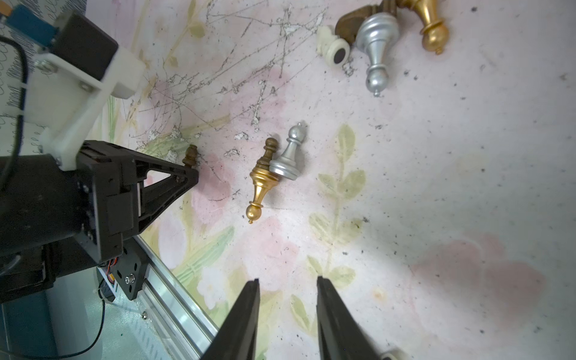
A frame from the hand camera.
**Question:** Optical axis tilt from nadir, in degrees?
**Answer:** 28

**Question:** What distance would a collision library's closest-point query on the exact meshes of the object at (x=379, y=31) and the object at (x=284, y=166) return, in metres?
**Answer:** 0.052

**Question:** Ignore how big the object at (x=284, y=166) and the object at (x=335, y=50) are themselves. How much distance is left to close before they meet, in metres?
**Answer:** 0.043

